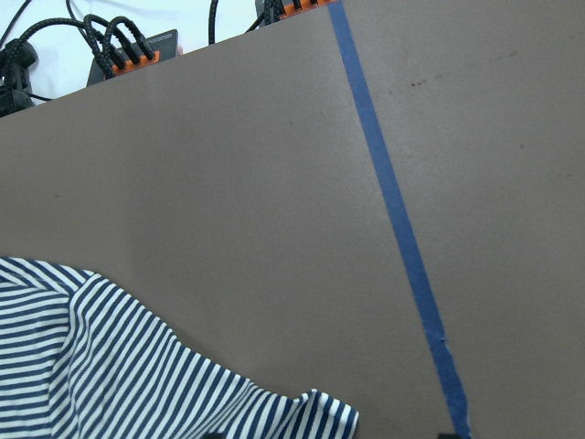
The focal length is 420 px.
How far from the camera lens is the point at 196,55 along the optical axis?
0.981 ft

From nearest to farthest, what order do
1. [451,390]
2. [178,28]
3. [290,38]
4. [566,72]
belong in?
1. [451,390]
2. [566,72]
3. [290,38]
4. [178,28]

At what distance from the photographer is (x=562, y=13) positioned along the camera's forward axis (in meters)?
0.26

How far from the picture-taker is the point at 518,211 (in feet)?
0.75

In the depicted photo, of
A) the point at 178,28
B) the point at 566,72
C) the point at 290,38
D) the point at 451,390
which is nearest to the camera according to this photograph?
the point at 451,390

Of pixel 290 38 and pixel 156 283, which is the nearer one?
pixel 156 283

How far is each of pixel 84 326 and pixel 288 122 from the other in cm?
17.7

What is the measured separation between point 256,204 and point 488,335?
147mm

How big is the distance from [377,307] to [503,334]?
6.4 centimetres

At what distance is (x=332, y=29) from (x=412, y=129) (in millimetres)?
91

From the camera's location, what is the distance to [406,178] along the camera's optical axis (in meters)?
0.25

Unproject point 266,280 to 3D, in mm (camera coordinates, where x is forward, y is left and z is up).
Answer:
(247, 16, -36)

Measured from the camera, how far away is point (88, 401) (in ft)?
0.79

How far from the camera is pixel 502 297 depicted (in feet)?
0.72

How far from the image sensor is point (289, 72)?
28.1 cm

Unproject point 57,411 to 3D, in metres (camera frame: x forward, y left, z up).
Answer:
(0.245, 0.138, -0.112)

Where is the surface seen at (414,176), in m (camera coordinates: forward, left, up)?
(0.246, -0.070, 0.024)

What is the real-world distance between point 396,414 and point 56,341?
0.20m

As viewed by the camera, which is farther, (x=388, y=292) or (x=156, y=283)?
(x=156, y=283)

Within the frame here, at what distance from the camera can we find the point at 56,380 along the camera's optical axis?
0.25 m

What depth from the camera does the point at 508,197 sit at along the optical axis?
23.3cm

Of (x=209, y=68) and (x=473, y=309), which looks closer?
(x=473, y=309)

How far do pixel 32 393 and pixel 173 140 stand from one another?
0.18m
